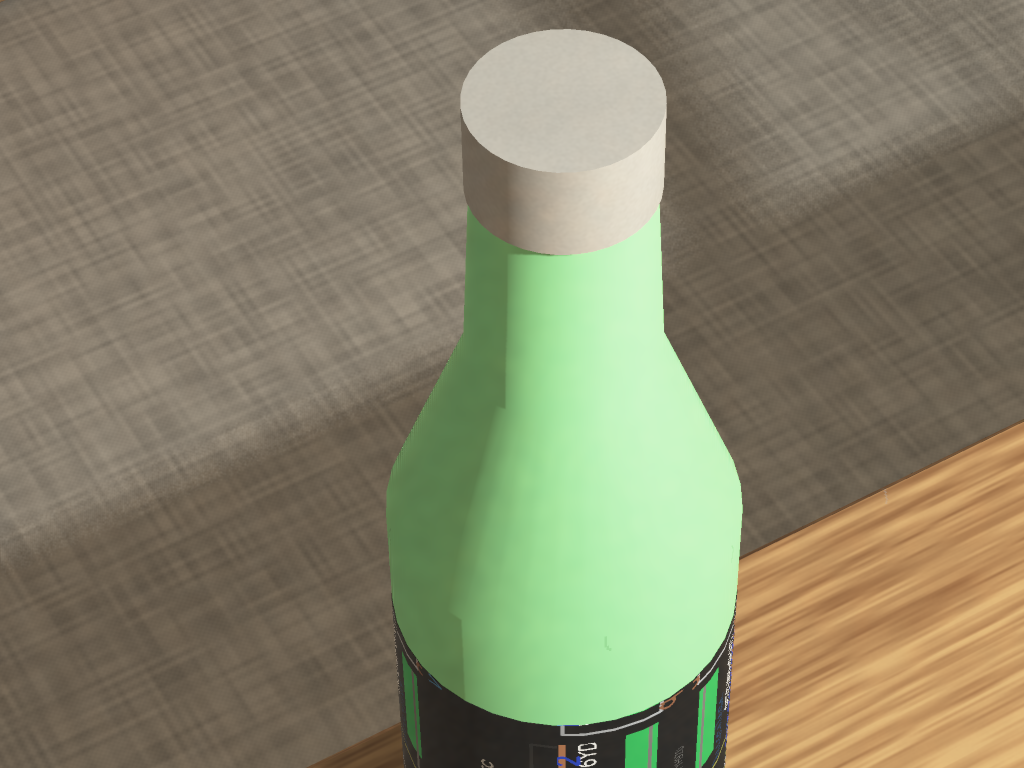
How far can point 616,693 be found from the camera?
0.504m

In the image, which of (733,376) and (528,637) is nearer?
(528,637)

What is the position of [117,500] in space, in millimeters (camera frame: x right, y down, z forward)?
(-191, 56, 1474)

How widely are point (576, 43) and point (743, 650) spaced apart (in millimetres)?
241

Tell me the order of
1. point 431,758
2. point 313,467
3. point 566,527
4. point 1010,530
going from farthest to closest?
point 313,467 > point 1010,530 > point 431,758 > point 566,527

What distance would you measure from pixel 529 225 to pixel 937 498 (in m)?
0.268

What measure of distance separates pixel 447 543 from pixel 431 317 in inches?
41.73

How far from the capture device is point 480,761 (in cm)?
52.4

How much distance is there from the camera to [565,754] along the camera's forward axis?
0.516m

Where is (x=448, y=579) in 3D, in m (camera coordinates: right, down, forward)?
(-0.010, 0.032, 0.494)

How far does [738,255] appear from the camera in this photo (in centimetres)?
157.5

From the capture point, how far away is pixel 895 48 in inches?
65.96

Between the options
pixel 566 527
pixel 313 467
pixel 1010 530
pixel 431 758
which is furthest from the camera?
pixel 313 467

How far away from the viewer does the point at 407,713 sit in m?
0.540

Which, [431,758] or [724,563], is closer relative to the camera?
[724,563]

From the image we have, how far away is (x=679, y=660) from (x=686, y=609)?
13mm

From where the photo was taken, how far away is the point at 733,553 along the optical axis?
50.6 cm

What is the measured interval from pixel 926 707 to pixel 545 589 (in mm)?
186

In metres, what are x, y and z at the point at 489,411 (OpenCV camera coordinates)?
(-0.004, 0.004, 0.476)

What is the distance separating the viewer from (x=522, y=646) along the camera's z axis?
1.619 feet

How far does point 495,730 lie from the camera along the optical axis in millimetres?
514

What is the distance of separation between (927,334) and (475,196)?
1.113 meters

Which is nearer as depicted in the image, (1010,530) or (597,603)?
(597,603)
